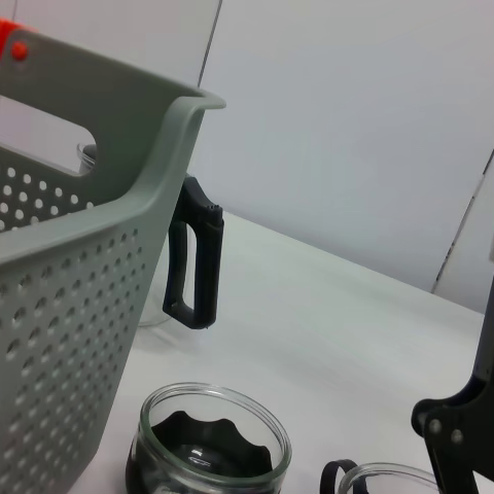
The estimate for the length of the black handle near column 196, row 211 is 10.3 centimetres.
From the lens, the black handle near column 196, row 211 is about 43.9 centimetres away.
